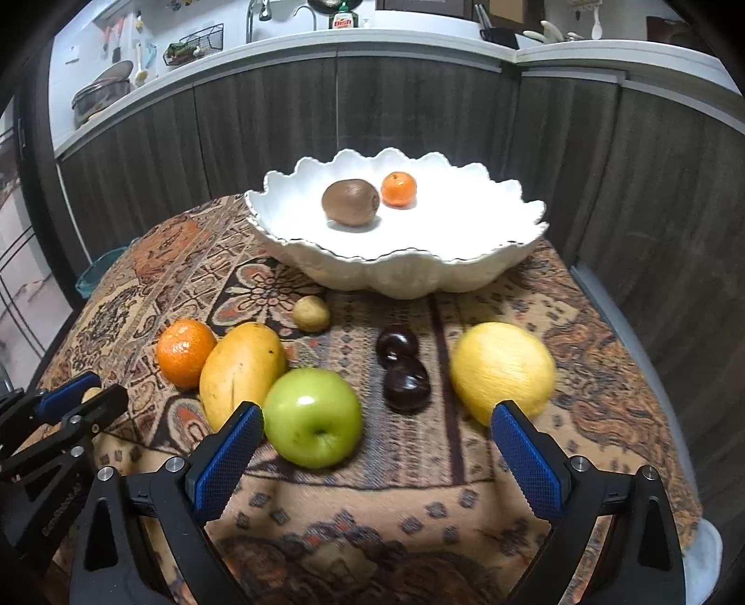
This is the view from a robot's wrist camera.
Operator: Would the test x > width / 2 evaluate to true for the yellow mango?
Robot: No.
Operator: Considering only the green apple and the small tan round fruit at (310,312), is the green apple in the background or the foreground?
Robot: The foreground.
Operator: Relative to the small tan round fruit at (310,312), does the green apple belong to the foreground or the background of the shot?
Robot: The foreground.
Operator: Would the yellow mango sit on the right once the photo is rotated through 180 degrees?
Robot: Yes.
